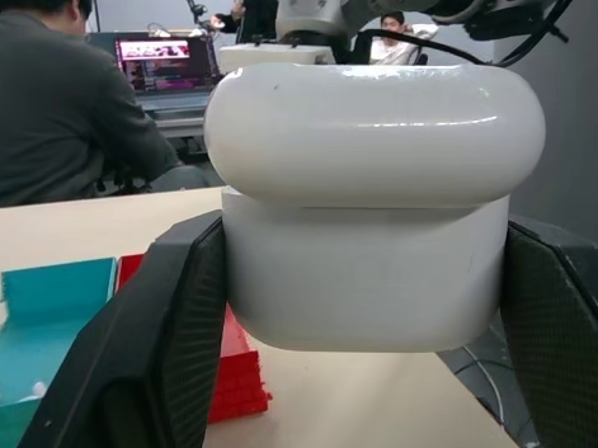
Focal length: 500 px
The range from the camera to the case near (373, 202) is 0.08 m.
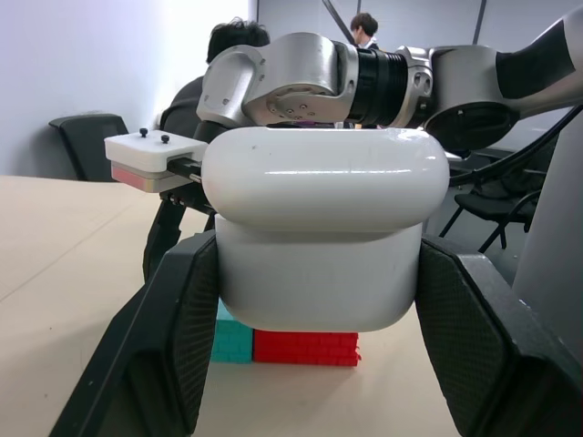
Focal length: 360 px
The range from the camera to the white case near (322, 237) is 0.08 m.
